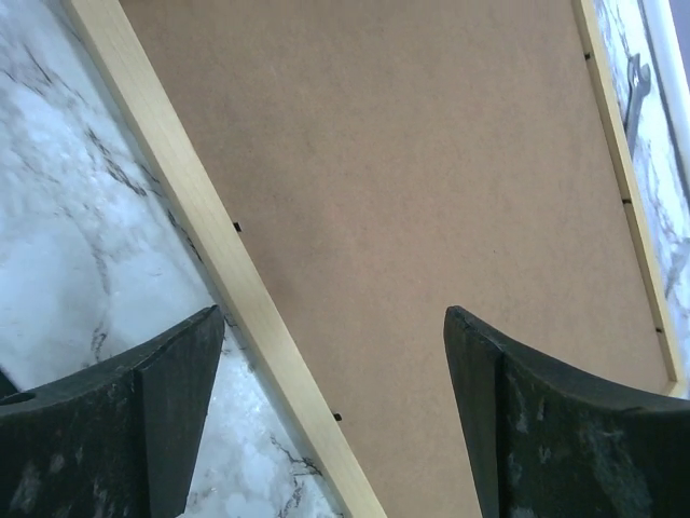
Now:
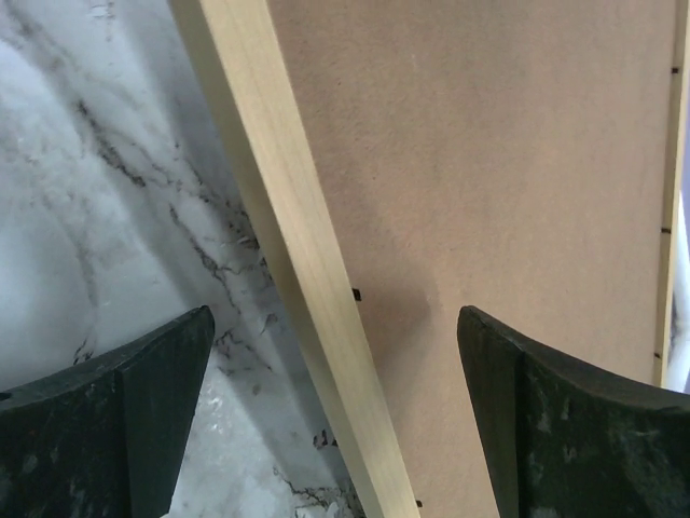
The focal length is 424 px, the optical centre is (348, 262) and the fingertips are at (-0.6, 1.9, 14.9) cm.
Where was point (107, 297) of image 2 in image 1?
[118, 287]
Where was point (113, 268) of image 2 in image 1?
[122, 263]
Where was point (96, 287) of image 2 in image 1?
[109, 279]
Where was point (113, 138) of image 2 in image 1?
[118, 158]
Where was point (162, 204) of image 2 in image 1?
[160, 210]
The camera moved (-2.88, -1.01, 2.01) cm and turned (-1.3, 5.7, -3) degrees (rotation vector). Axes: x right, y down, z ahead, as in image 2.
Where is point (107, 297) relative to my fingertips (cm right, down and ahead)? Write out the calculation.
In image 1: (118, 287)
Lens distortion: small
Corrected for the turn = (118, 287) rotated by (1.3, -5.7, 3) degrees = (59, 265)
Disparity in x = 59 − 107 = -48 px
Pixels from centre = 59 − 348 = -289 px
Depth = (focal length × move right − pixels from centre × move ahead) ÷ disparity = (424 × (-2.88) − (-289) × 2.01) ÷ (-48) = (-1221.12 − (-580.89)) ÷ (-48) = -640.23 ÷ (-48) = 13.3 cm
Right of the camera = (x − centre x) × depth ÷ focal length = (107 − 348) × 13.3 ÷ 424 = -7.6 cm
Down from the camera = (y − centre y) × depth ÷ focal length = (297 − 262) × 13.3 ÷ 424 = 1.1 cm
Offset = (right, down, depth) − fingertips = (-7.6, 1.1, 13.3) − (-0.6, 1.9, 14.9) = (-7.0, -0.8, -1.6) cm
Between the fingers? no
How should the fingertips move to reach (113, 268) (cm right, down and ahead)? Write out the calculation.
In image 1: (122, 263)
Lens distortion: small
Corrected for the turn = (122, 263) rotated by (1.3, -5.7, 3) degrees = (65, 239)
Disparity in x = 65 − 113 = -48 px
Pixels from centre = 65 − 348 = -283 px
Depth = (focal length × move right − pixels from centre × move ahead) ÷ disparity = (424 × (-2.88) − (-283) × 2.01) ÷ (-48) = (-1221.12 − (-568.83)) ÷ (-48) = -652.29 ÷ (-48) = 13.6 cm
Right of the camera = (x − centre x) × depth ÷ focal length = (113 − 348) × 13.6 ÷ 424 = -7.5 cm
Down from the camera = (y − centre y) × depth ÷ focal length = (268 − 262) × 13.6 ÷ 424 = 0.2 cm
Offset = (right, down, depth) − fingertips = (-7.5, 0.2, 13.6) − (-0.6, 1.9, 14.9) = (-6.9, -1.7, -1.3) cm
Between the fingers? no
